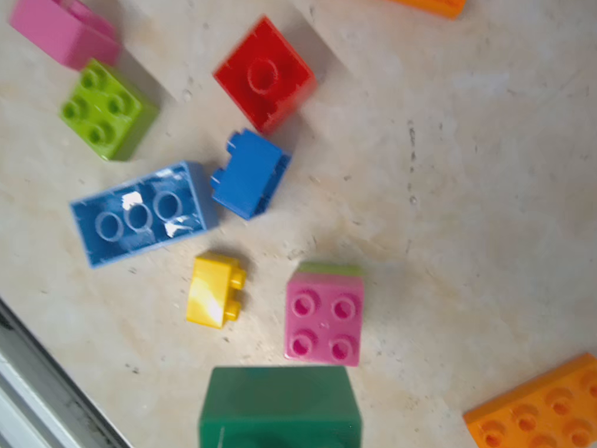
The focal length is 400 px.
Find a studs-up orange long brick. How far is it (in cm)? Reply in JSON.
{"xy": [545, 420], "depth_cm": 17.8}
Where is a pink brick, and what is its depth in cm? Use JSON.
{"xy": [50, 17], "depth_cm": 17.4}
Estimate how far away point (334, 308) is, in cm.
15.8
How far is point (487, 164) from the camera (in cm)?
17.6
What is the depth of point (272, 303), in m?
0.204
